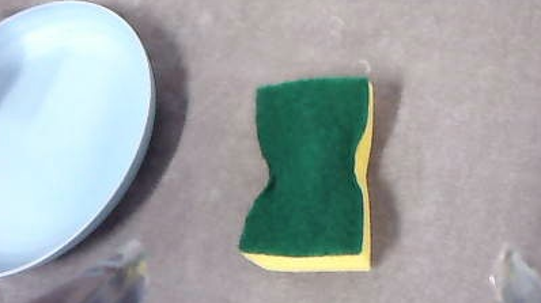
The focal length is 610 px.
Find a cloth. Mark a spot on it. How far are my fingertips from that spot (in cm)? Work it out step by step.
Where the fingertips would meet: at (324, 263), depth: about 13.4 cm
Cloth: at (310, 171), depth: about 31.8 cm
Forward = object depth - fingertip depth = 31.8 - 13.4 = 18.4 cm
Right of the fingertips: about -0.7 cm
Down from the fingertips: about -1.2 cm
Distance = sqrt(forward^2 + right^2 + down^2) = sqrt(18.4^2 + (-0.7)^2 + (-1.2)^2) = 18.5 cm
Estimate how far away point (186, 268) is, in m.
0.359
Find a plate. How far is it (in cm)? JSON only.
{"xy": [16, 147], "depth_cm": 43.1}
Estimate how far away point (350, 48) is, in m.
0.382
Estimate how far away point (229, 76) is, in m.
0.404
